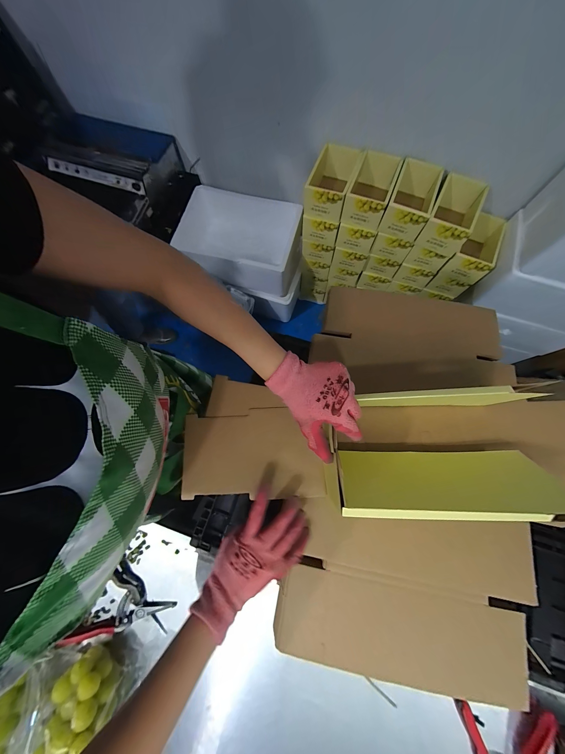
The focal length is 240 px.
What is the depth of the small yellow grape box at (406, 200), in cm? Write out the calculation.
Edges: (426, 162), (396, 237)
Physical span ≈ 28.7 cm
Apparent span = √((426 - 396)² + (237 - 162)²) = 81 px
Depth = focal length × physical span / apparent span = 240 × 28.7 / 81 = 85.0 cm
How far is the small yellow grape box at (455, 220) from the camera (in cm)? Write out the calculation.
Edges: (471, 178), (435, 252)
Physical span ≈ 29.0 cm
Apparent span = √((471 - 435)² + (252 - 178)²) = 82 px
Depth = focal length × physical span / apparent span = 240 × 29.0 / 82 = 84.9 cm
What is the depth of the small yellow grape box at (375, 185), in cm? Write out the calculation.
Edges: (386, 153), (357, 228)
Physical span ≈ 29.0 cm
Apparent span = √((386 - 357)² + (228 - 153)²) = 80 px
Depth = focal length × physical span / apparent span = 240 × 29.0 / 80 = 87.0 cm
